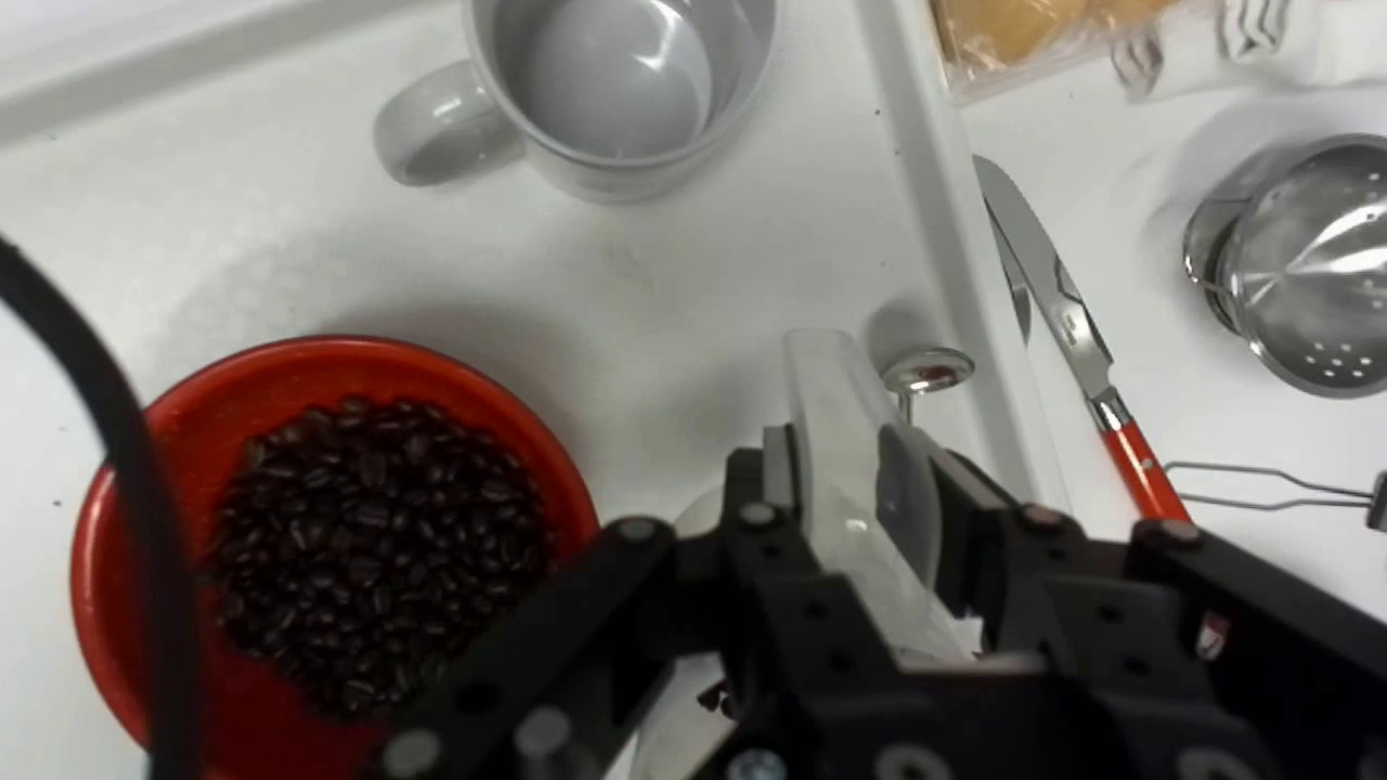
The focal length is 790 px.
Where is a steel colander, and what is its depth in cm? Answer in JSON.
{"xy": [1327, 261], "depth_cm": 30.8}
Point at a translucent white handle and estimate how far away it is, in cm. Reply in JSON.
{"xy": [829, 375], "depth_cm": 17.1}
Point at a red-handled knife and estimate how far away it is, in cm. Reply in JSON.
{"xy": [1142, 472], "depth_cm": 33.2}
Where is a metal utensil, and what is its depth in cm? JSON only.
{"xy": [929, 371], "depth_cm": 31.0}
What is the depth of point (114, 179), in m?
0.28
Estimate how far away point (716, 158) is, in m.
0.30
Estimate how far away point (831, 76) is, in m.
0.30
